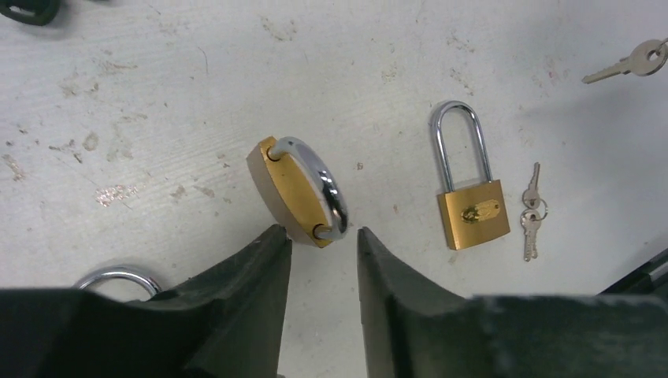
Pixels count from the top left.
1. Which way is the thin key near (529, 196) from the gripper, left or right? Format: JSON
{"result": "right"}
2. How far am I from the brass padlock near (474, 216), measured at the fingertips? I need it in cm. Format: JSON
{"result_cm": 16.6}
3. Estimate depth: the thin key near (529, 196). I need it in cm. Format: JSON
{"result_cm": 30.4}
